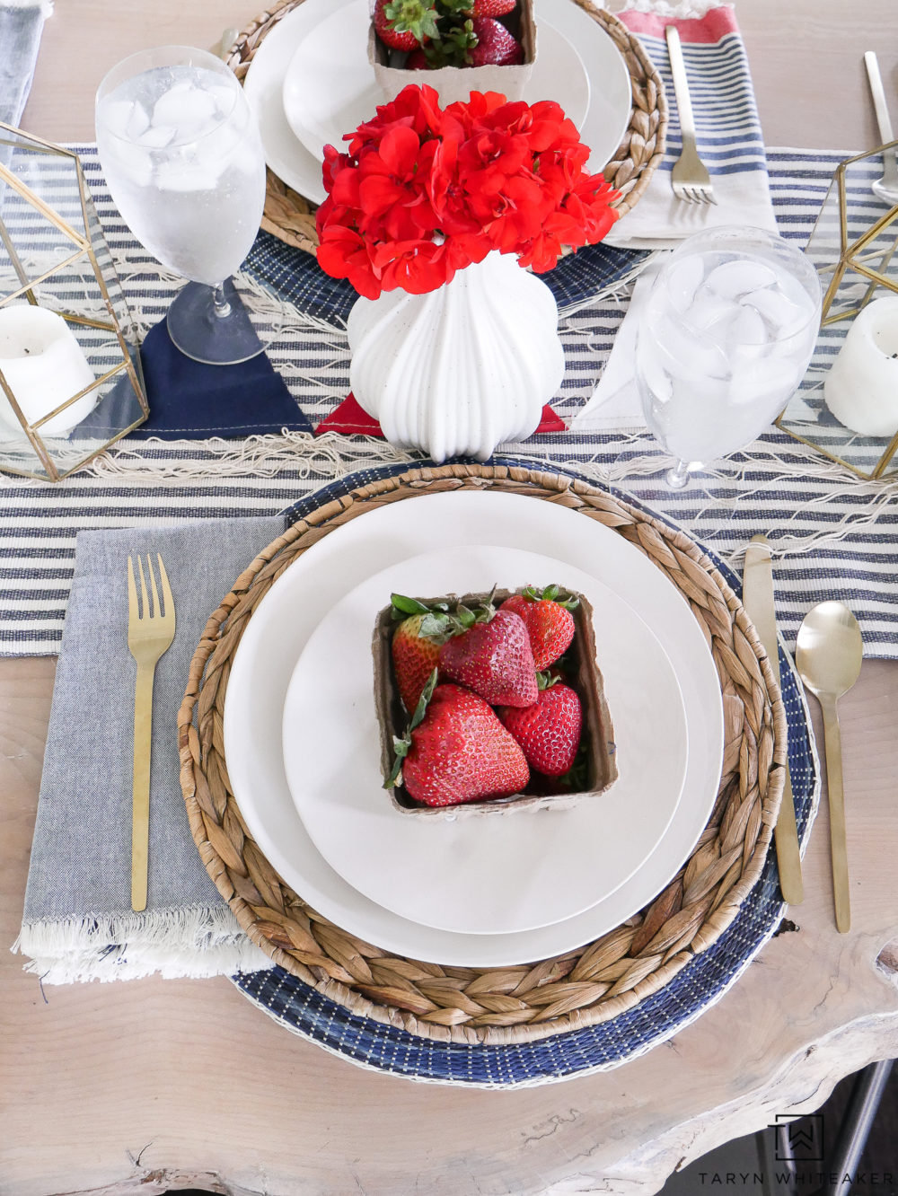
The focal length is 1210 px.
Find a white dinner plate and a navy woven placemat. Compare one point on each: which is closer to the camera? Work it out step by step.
White dinner plate: pixel (396, 546), depth ≈ 70.1 cm
Navy woven placemat: pixel (568, 1044), depth ≈ 61.7 cm
Comparison: 61.7 < 70.1
Closer: navy woven placemat
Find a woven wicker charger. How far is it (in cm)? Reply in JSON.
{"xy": [541, 980], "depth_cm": 61.8}
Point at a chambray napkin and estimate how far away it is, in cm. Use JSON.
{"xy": [103, 774], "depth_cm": 67.3}
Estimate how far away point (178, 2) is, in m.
0.970
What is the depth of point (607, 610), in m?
0.665
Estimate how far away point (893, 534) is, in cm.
77.3
